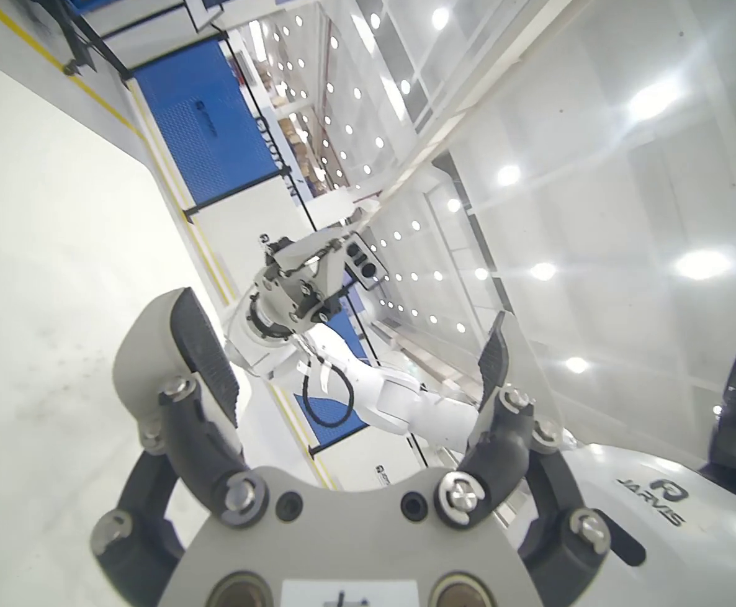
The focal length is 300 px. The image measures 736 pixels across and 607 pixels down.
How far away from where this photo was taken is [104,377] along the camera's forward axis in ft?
0.981

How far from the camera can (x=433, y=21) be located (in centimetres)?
633.4

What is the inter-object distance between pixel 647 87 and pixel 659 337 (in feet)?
17.028

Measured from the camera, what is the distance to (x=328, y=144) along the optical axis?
8780 mm

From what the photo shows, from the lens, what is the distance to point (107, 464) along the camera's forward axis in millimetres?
261

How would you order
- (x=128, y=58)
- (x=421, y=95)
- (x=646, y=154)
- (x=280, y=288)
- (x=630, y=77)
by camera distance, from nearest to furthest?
1. (x=280, y=288)
2. (x=128, y=58)
3. (x=630, y=77)
4. (x=646, y=154)
5. (x=421, y=95)

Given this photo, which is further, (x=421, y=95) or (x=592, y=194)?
(x=421, y=95)

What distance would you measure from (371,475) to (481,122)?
836.4 centimetres

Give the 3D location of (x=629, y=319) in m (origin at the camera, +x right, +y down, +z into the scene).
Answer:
(6.209, 0.378, 6.934)

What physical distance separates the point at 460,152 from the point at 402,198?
2.013 metres

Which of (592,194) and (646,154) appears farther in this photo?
(592,194)

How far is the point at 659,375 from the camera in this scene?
671.8cm

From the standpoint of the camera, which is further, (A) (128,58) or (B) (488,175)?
(B) (488,175)

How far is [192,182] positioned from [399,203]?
279.38 inches

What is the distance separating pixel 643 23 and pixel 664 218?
11.730 ft

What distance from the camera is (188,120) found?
2.784 m

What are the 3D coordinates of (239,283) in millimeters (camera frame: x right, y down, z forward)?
(-1379, -210, 3121)

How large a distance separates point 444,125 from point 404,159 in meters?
1.308

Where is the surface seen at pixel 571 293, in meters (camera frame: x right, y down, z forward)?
(5.314, -0.250, 7.764)

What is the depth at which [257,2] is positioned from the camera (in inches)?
101.55

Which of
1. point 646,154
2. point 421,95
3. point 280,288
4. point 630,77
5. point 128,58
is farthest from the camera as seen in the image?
point 421,95

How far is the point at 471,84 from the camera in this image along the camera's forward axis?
6.341m

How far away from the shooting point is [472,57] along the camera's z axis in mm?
6395
